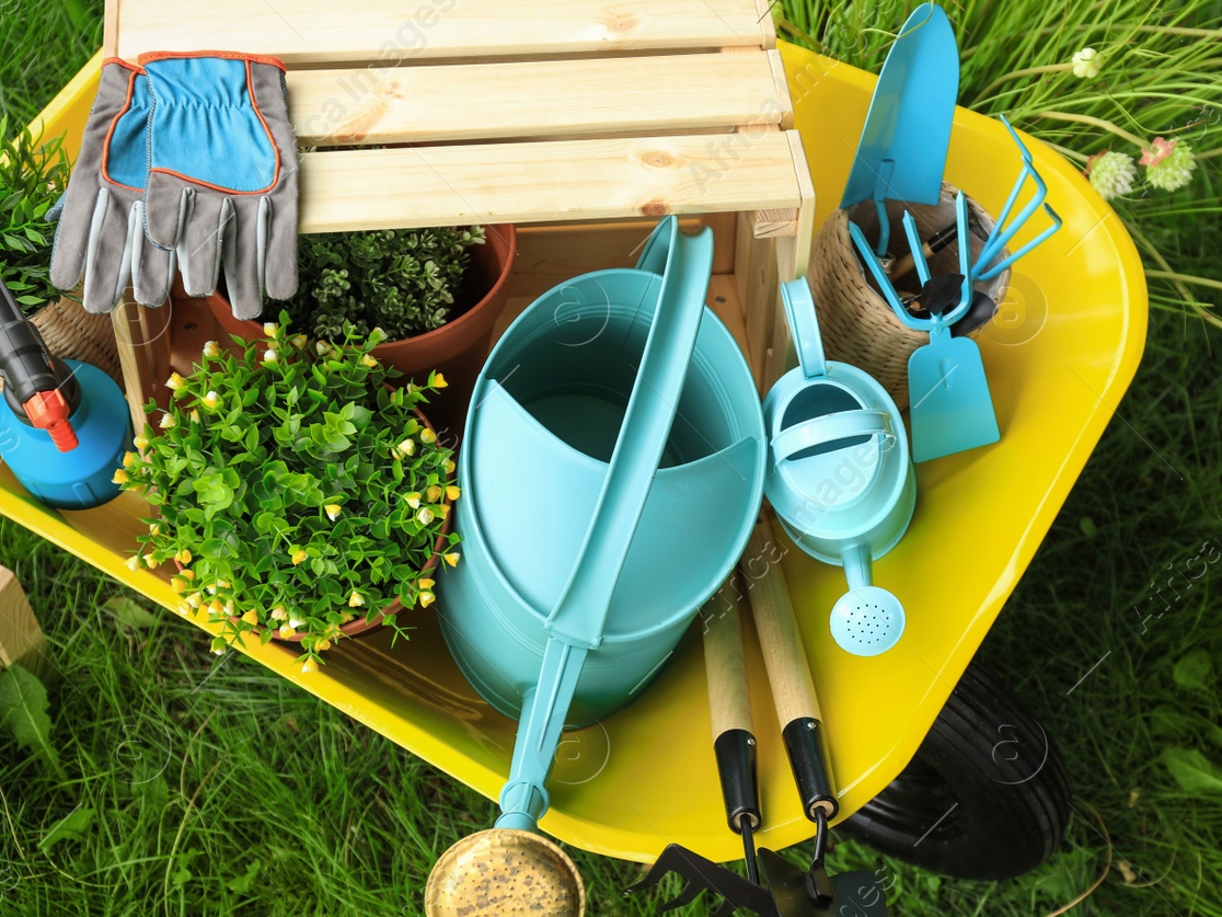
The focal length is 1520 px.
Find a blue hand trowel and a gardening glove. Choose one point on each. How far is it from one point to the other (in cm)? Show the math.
Blue hand trowel: pixel (908, 119), depth ≈ 97.5 cm
Gardening glove: pixel (222, 175), depth ≈ 86.1 cm
Offset in the image plane ≈ 40.3 cm
Depth offset = 97.5 − 86.1 = 11.4 cm
Total distance = √(offset in the image plane² + depth offset²) = √(40.3² + 11.4²) = 41.9 cm
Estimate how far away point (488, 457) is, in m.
0.906
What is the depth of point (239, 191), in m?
0.857
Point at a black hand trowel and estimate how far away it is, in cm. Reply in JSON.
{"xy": [787, 893], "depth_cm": 91.0}
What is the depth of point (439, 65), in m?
0.937
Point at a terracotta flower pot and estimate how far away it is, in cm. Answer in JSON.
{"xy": [444, 341], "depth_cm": 98.1}
